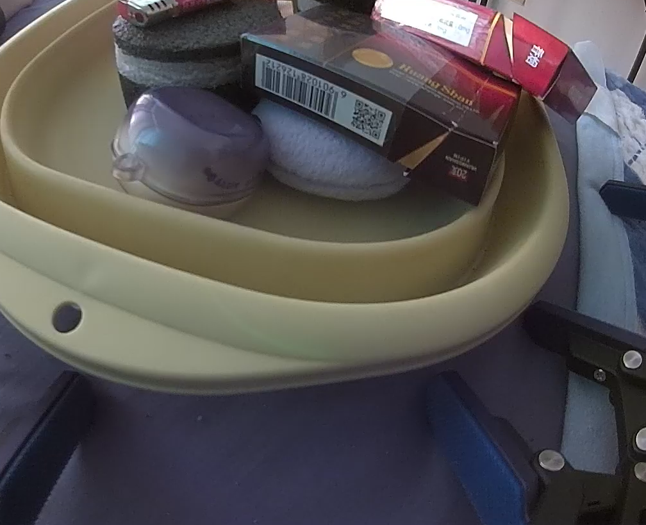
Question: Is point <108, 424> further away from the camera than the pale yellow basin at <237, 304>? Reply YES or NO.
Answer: YES

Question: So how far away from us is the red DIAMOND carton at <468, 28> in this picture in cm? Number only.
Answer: 11.3

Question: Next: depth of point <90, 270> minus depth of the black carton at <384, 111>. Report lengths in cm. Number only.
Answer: -3.1

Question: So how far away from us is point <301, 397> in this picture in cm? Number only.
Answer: 11.3

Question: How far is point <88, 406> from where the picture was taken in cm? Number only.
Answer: 9.1

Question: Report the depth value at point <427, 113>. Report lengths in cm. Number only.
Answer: 9.5

